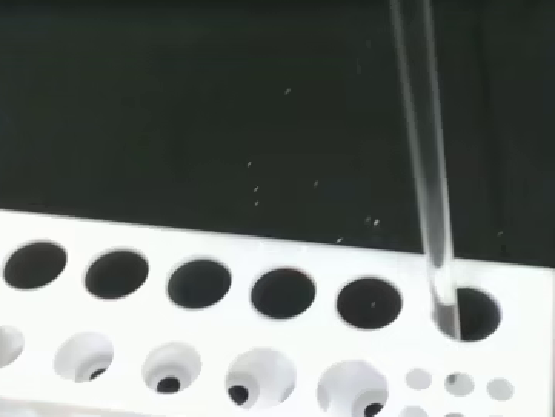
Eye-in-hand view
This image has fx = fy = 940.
Measured point to point, the rod located at column 418, row 114 and pixel column 283, row 182 are 9.0 inches apart.
Depth-wise, of pixel column 521, row 93 and the rack located at column 206, row 345, the nearer is the rack located at column 206, row 345.
In terms of distance to the camera, between the rod located at column 418, row 114 and pixel column 206, row 374 the larger belongs to pixel column 206, row 374.
The z-distance from the camera to pixel column 483, row 100 is 18.5 inches.
